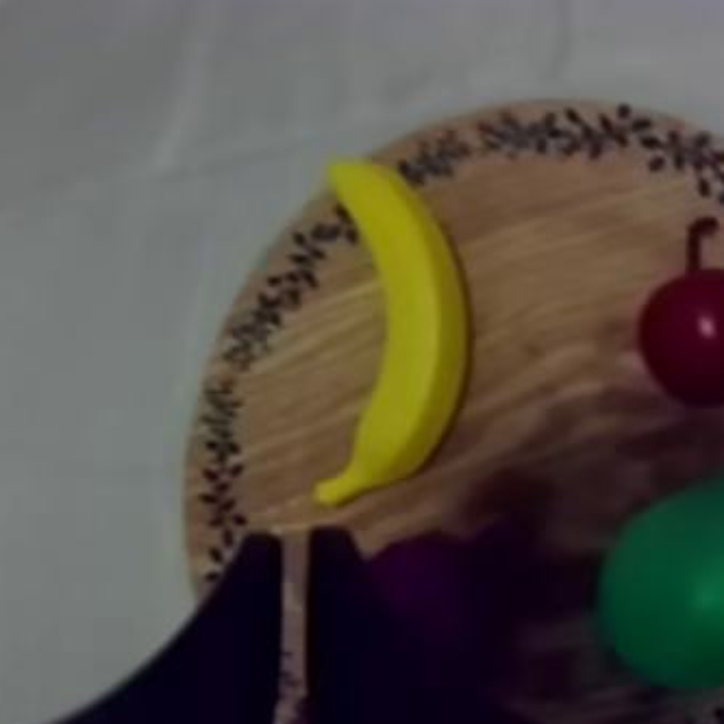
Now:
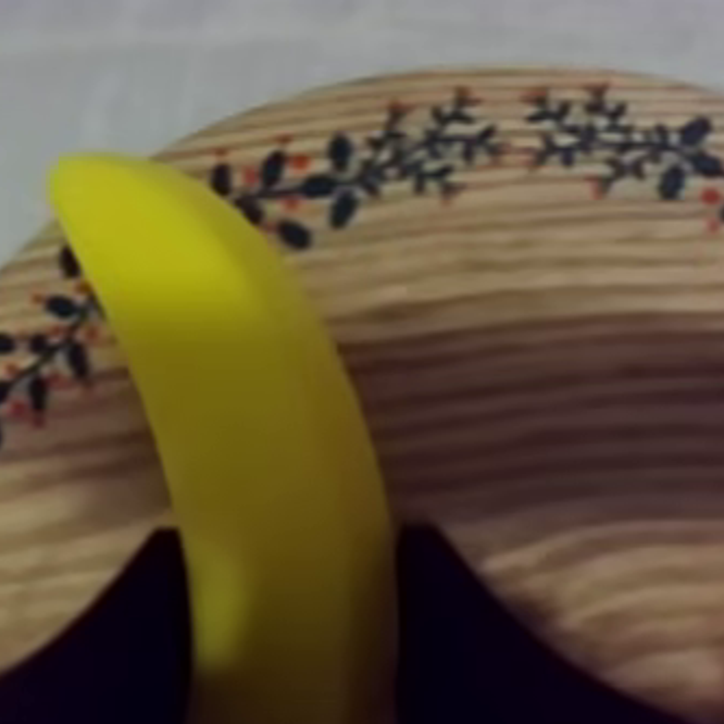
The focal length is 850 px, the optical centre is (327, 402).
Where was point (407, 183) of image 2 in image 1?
[433, 176]
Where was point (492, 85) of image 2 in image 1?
[459, 124]
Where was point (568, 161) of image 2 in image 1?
[497, 149]
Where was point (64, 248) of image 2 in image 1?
[294, 234]
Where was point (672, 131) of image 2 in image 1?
[539, 122]
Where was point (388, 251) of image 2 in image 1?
[429, 205]
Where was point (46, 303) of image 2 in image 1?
[291, 258]
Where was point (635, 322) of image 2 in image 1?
[534, 209]
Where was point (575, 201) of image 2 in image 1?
[502, 165]
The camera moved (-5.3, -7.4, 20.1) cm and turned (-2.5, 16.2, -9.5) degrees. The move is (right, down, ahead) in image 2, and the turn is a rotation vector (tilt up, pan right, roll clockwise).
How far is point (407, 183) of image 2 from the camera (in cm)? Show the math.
Match in image 1: (433, 176)
Lens distortion: too large to triangulate
Estimated depth ≈ 15.8 cm
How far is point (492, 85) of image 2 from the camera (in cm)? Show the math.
Match in image 1: (459, 124)
Lens distortion: too large to triangulate
Estimated depth ≈ 15.5 cm
